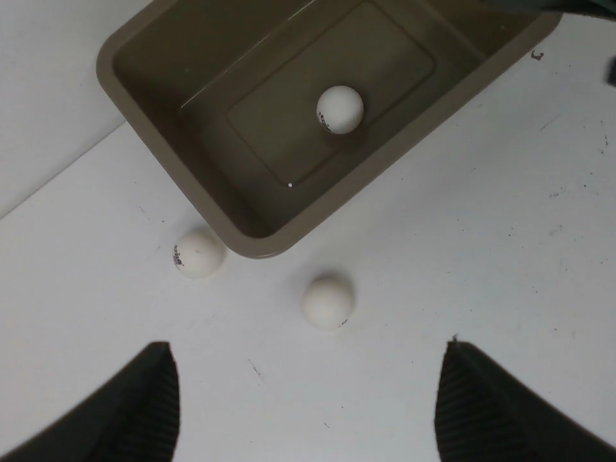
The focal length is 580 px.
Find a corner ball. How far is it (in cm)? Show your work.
Position in the image: (198, 254)
Edges: (183, 235), (213, 273)
Size in pixels = sqrt((213 - 183)^2 + (273 - 235)^2) = 48 px
Actual size: about 3.9 cm
Distance from the camera = focal length * actual size / size in pixels = 580 * 3.9 / 48 = 47.1 cm
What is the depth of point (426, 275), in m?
0.47
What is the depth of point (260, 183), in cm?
50.7
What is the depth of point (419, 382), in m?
0.45
